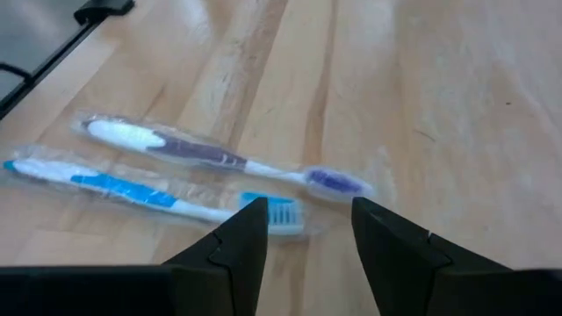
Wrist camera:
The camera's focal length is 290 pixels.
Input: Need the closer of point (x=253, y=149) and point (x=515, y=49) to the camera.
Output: point (x=253, y=149)
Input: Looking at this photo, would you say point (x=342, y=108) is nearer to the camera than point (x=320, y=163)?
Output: no
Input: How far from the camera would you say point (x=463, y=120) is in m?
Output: 0.160 m
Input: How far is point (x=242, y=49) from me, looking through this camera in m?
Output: 0.225 m
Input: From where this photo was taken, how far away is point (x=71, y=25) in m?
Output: 0.290 m
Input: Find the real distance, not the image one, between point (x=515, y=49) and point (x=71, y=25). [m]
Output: 0.392 m
